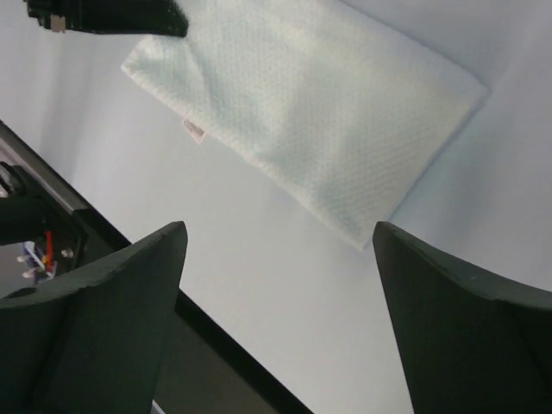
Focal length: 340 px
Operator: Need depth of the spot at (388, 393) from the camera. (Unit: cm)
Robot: 23.8 centimetres
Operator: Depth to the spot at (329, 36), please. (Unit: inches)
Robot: 9.4 inches
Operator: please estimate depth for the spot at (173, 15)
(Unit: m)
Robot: 0.250 metres
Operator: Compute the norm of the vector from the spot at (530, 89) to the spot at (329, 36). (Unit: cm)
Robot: 13.0 centimetres
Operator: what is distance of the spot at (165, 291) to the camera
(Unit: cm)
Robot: 12.5 centimetres
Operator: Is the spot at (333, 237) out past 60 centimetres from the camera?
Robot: no
